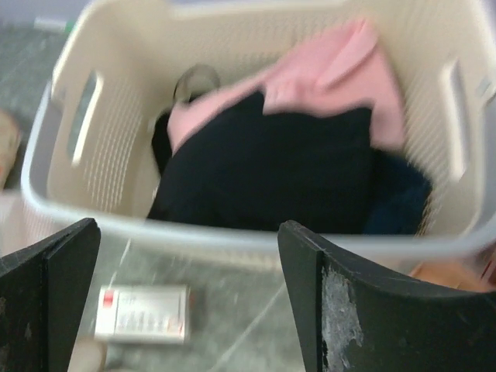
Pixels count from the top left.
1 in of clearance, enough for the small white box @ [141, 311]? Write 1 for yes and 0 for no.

0

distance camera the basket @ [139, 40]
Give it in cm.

about 41.0 cm

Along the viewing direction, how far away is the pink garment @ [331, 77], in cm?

about 36.8 cm

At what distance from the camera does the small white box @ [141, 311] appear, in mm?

about 387 mm

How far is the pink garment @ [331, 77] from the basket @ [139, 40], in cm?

about 23.1 cm

